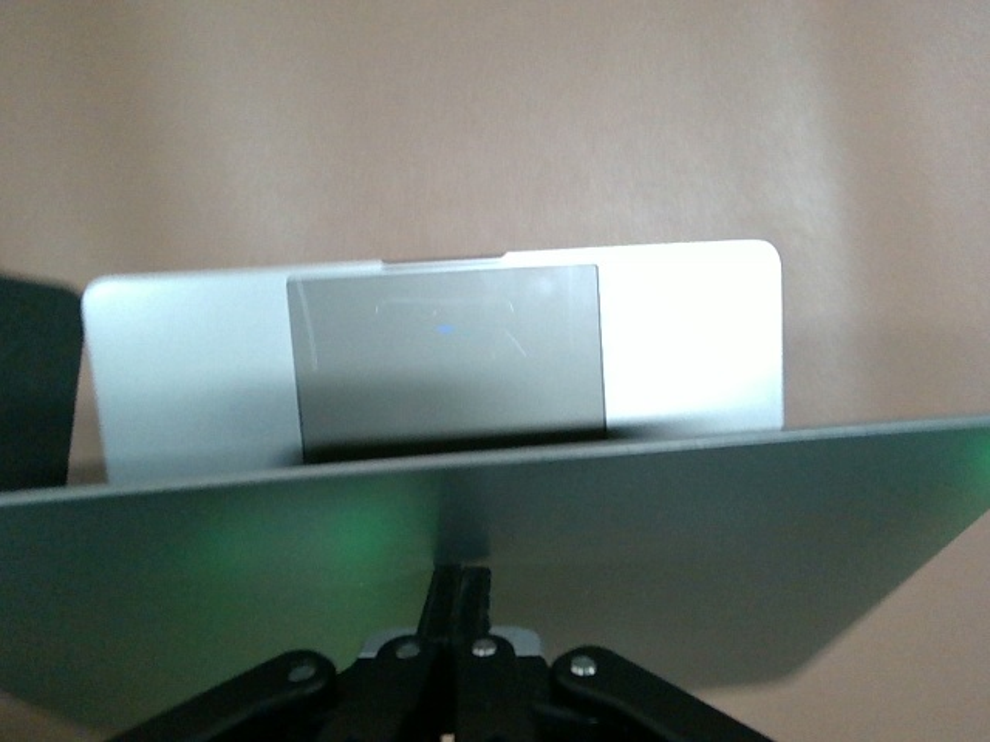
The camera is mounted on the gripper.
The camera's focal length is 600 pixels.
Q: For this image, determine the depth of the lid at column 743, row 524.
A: about 16.1 centimeters
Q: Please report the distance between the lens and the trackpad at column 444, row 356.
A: about 26.3 centimeters
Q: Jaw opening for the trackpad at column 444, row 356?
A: about 7.7 centimeters
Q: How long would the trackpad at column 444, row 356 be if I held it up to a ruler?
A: about 13.4 centimeters
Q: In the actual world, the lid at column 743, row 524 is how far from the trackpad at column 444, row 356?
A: about 14.5 centimeters
